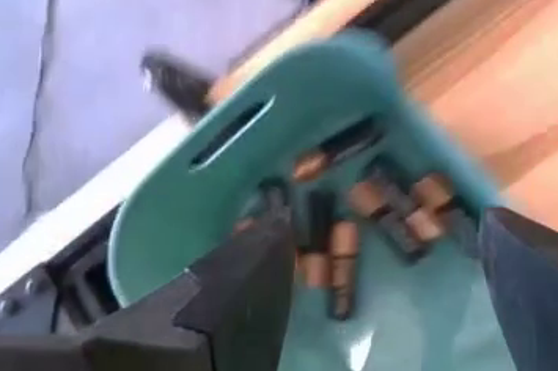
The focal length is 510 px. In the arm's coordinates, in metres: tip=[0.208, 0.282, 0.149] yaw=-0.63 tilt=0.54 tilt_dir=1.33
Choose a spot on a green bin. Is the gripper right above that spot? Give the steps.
Green bin: pixel (406, 363)
Spot straight below the gripper: (437, 224)
Gap right in the picture ≈ -0.018 m
Gap up in the picture ≈ -0.070 m
Picture right, in the arm's axes = (cos(yaw), sin(yaw)) = (cos(-0.63), sin(-0.63)) = (0.808, -0.589)
Picture up, in the arm's axes = (-sin(yaw), cos(yaw)) = (0.589, 0.808)
Move = gap right · picture right + gap up · picture up = -0.018 · (0.808, -0.589) + (-0.070) · (0.589, 0.808) = (-0.056, -0.046) m
New position = tip + move = (0.208, 0.282) + (-0.056, -0.046) = (0.152, 0.236) m
Length of the move = √((-0.056)² + (-0.046)²) = 0.072 m
Lined up (within 0.02 m)? 0.072 ≥ 0.02, so no
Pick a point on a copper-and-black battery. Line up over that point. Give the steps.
Copper-and-black battery: pixel (362, 135)
Spot straight below the gripper: (437, 224)
Gap right in the picture ≈ -0.035 m
Gap up in the picture ≈ 0.043 m
Picture right, in the arm's axes = (cos(yaw), sin(yaw)) = (cos(-0.63), sin(-0.63)) = (0.808, -0.589)
Picture up, in the arm's axes = (-sin(yaw), cos(yaw)) = (0.589, 0.808)
Move = gap right · picture right + gap up · picture up = -0.035 · (0.808, -0.589) + 0.043 · (0.589, 0.808) = (-0.003, 0.055) m
New position = tip + move = (0.208, 0.282) + (-0.003, 0.055) = (0.205, 0.337) m
Length of the move = √((-0.003)² + 0.055²) = 0.055 m
Lined up before moving (within 0.02 m)? 0.055 ≥ 0.02, so no
